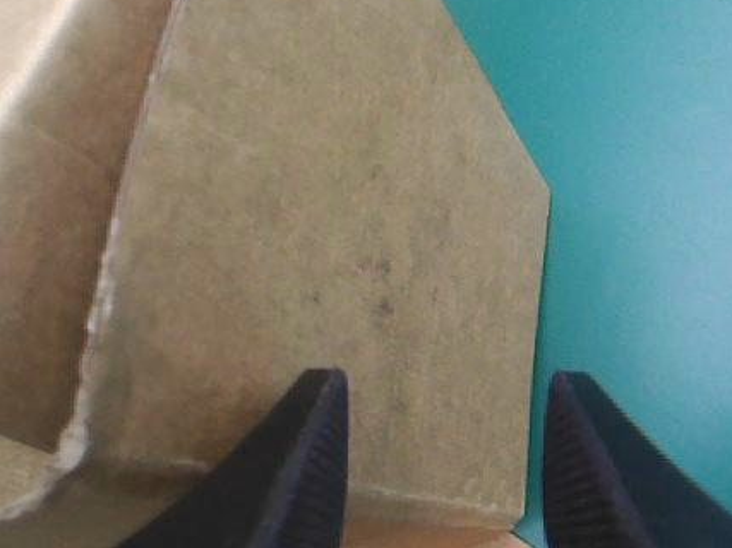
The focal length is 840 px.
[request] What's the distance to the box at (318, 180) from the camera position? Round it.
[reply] 5 inches
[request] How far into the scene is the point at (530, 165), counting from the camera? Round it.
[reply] 10 inches
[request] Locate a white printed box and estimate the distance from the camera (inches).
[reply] white printed box not visible
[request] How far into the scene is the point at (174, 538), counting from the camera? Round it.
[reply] 3 inches
